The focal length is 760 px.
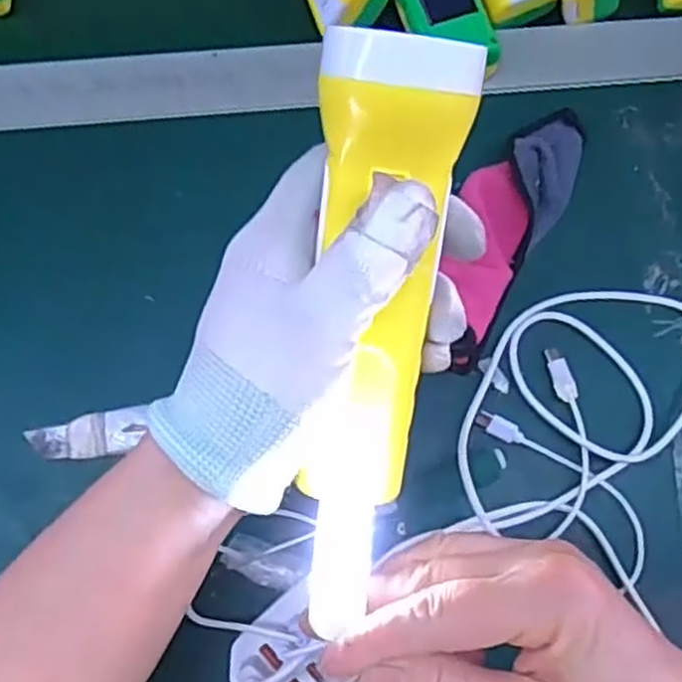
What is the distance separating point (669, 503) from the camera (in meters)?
0.386

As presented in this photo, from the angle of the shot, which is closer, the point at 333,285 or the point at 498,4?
the point at 333,285

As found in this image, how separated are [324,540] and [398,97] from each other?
0.156 meters

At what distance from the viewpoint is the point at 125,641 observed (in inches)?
10.18

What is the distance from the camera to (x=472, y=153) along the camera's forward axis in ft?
1.408

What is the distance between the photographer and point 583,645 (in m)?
0.235

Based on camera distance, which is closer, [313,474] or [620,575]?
[313,474]

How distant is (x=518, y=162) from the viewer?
41.1cm

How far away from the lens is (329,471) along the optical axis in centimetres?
28.2

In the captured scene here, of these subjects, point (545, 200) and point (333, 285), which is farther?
point (545, 200)

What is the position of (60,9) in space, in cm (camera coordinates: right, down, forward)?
(-19.2, -22.7, 53.8)

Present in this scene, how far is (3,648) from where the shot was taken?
0.821 feet

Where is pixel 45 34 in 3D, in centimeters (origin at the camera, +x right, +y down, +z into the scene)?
(-19.9, -20.6, 52.8)

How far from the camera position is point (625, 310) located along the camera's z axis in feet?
1.353

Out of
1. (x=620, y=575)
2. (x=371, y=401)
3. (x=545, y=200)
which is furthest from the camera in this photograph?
(x=545, y=200)

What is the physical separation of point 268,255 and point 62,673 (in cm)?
15.2

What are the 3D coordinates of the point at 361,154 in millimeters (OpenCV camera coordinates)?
(7, -61, 252)

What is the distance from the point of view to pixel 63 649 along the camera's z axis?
249mm

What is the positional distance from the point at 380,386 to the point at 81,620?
0.417 feet

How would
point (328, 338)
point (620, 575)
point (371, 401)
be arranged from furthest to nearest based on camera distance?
point (620, 575) > point (371, 401) > point (328, 338)

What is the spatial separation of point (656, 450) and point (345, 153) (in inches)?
9.54

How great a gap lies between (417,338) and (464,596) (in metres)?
0.090

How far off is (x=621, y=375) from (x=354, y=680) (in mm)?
226
